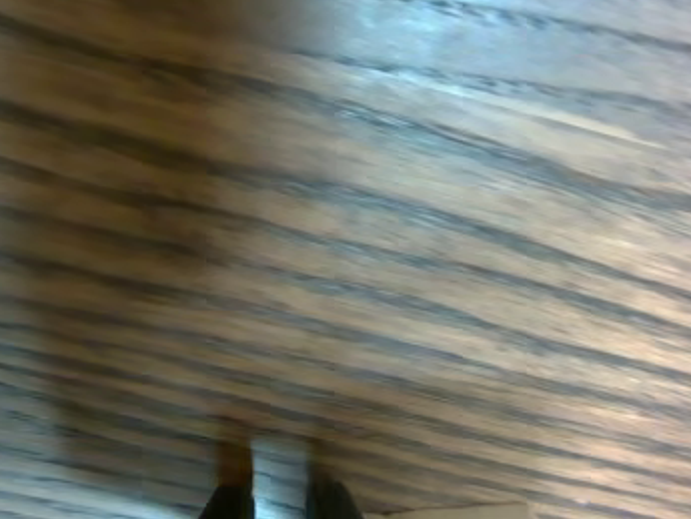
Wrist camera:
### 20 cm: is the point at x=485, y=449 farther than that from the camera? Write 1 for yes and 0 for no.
0

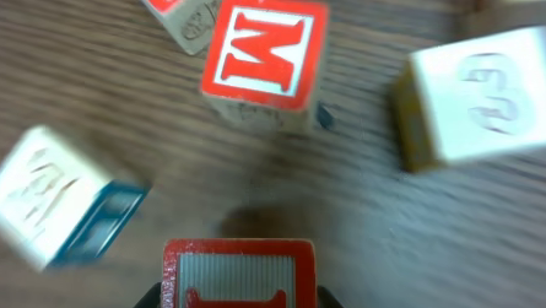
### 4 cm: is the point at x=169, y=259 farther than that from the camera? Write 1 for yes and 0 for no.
1

